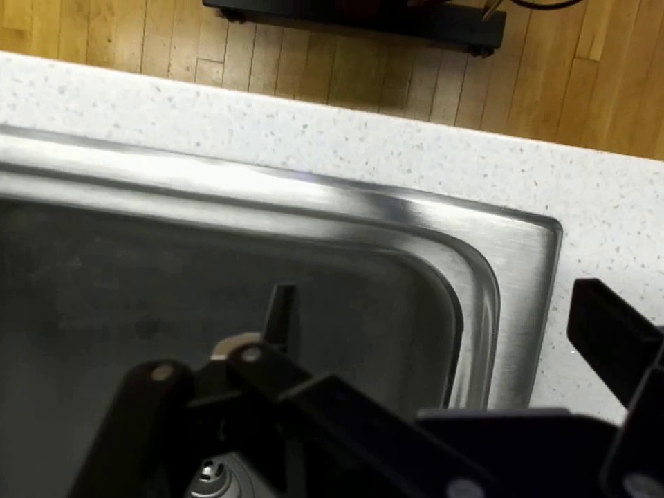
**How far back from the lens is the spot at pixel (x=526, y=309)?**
~31.5 centimetres

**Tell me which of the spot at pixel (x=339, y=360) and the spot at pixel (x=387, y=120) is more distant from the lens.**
the spot at pixel (x=339, y=360)

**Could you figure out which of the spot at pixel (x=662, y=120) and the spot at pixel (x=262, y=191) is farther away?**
the spot at pixel (x=662, y=120)

